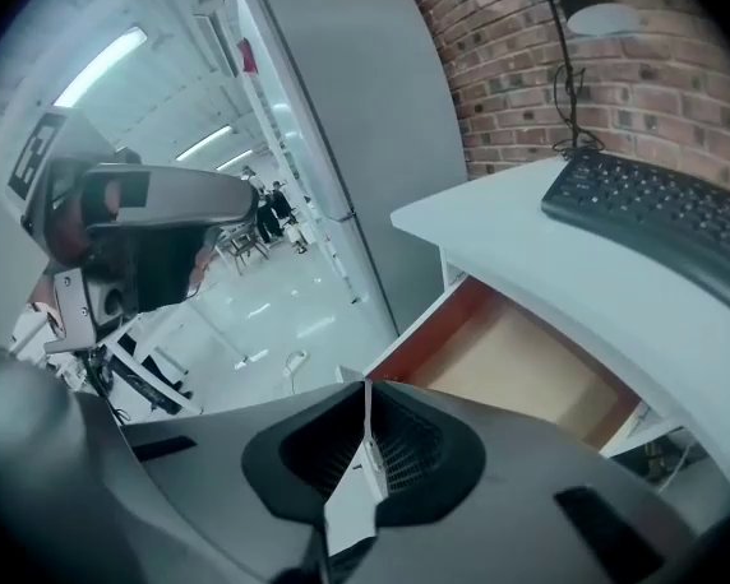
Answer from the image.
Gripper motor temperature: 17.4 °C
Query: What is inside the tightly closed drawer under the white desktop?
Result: The drawer is actually open, not closed.
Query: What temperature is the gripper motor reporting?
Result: The gripper motor is reporting 17.4 °C.
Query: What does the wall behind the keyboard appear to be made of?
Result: Reddish bricks
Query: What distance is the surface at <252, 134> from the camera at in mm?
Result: 2980
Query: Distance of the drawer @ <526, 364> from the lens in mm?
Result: 229
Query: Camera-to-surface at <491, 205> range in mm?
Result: 168
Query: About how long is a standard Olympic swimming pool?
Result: A standard Olympic swimming pool is 50 metres long.
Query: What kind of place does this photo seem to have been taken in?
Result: It seems to be a large indoor workspace or lab with a shiny pale floor and ceiling strip lights.
